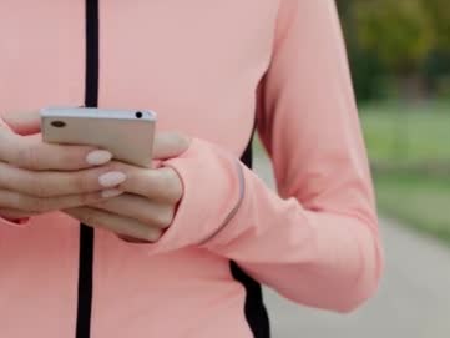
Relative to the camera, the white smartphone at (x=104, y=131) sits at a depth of 943 millimeters.
